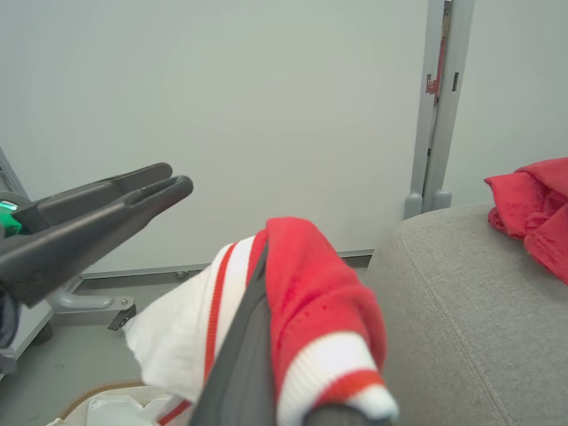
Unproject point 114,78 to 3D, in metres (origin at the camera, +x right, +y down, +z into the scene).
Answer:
(-0.342, -0.272, 0.571)

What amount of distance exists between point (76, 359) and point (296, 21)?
89.3cm

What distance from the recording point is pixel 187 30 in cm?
53.3

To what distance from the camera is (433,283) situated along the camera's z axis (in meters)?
0.327

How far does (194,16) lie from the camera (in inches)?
20.54

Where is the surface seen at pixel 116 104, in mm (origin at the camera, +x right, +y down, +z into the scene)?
(-351, -228, 597)

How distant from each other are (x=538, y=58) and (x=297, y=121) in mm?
487

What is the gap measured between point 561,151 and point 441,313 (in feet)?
2.064

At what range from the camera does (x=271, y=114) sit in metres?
0.611

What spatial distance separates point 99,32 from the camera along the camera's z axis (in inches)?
20.82

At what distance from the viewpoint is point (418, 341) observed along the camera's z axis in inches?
12.02

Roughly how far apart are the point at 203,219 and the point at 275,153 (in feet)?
0.825

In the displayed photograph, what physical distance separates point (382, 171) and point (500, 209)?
1.192ft

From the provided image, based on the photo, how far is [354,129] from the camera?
626mm

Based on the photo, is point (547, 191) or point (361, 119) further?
point (361, 119)

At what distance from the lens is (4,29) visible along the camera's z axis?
20.41 inches

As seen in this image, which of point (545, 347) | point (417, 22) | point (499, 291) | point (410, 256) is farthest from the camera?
point (417, 22)

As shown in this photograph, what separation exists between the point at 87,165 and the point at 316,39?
22.69 inches

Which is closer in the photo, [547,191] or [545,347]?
[545,347]

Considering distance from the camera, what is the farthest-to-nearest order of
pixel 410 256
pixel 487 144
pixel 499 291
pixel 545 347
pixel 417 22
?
pixel 487 144 → pixel 417 22 → pixel 410 256 → pixel 499 291 → pixel 545 347

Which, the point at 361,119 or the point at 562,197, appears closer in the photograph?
the point at 562,197

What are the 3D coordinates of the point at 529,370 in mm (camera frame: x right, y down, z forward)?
(191, 123, 219)

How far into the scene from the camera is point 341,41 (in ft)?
1.791
